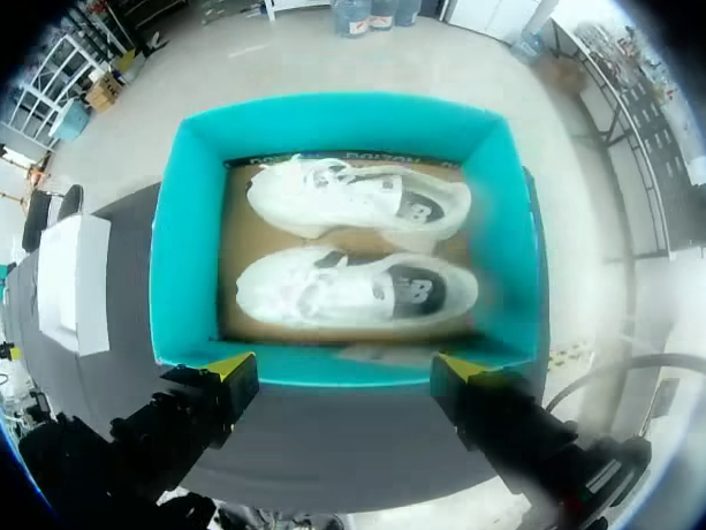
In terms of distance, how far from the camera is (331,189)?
260 millimetres

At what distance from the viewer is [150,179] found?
35.0cm

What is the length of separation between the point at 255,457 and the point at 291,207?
0.43 metres

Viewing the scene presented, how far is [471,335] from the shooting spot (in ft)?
1.07

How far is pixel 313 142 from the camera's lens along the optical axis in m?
0.31

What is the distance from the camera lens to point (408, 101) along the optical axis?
0.22 m

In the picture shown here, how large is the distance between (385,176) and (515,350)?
25.3cm

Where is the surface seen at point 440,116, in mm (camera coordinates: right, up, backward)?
(107, 179, -241)

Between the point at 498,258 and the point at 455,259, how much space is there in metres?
0.08

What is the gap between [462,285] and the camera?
241mm

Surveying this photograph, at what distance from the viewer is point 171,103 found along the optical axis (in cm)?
37.7

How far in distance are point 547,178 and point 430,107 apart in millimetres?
381

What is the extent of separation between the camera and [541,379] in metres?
0.34

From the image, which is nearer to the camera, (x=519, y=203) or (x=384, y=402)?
(x=519, y=203)

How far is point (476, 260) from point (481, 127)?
192 millimetres

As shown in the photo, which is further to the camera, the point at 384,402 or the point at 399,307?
the point at 384,402

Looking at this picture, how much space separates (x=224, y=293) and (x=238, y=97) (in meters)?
0.40

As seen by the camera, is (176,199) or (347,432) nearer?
(176,199)

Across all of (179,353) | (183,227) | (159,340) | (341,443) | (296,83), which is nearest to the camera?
(159,340)

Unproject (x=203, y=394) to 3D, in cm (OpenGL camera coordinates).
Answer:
(-5.0, -4.3, -6.2)

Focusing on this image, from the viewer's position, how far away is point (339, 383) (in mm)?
186

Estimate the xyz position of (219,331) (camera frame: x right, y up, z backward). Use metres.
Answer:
(-0.205, -0.101, -0.324)

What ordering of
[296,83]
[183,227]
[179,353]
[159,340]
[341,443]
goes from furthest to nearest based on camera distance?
1. [296,83]
2. [341,443]
3. [183,227]
4. [179,353]
5. [159,340]
